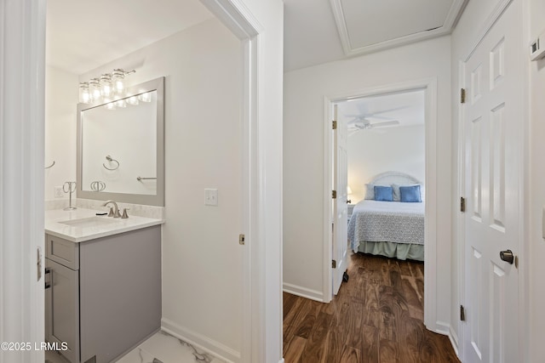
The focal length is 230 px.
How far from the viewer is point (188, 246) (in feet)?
5.60

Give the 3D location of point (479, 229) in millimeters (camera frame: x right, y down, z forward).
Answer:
(1186, 273, 1299)

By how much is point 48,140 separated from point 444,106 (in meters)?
3.70

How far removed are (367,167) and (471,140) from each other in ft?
15.1

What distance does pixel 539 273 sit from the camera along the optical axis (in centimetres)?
82

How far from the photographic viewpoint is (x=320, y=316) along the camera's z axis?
2.03 meters

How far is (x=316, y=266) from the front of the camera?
90.7 inches

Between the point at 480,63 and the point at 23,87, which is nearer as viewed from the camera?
the point at 23,87

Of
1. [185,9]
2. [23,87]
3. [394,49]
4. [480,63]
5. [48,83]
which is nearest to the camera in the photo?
[23,87]

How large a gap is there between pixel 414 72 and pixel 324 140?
917mm

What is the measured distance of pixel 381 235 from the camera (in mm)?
3520

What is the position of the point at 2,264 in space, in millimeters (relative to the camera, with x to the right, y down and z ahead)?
(-505, 156, 426)

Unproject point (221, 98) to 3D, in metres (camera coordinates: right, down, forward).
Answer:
(-0.35, -0.57, 1.56)

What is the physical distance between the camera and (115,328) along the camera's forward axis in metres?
1.55

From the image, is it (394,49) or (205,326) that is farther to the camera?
(394,49)

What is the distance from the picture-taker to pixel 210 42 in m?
1.61

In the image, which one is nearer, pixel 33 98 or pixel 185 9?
pixel 33 98

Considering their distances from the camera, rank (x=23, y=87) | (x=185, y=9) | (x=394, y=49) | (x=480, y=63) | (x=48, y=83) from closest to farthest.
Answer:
(x=23, y=87), (x=480, y=63), (x=185, y=9), (x=394, y=49), (x=48, y=83)

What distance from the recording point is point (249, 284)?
126cm

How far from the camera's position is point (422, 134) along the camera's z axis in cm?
529

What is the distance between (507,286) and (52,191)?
3.63 metres

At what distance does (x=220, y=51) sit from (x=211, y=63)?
0.10 meters

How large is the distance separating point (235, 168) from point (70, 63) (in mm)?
2250
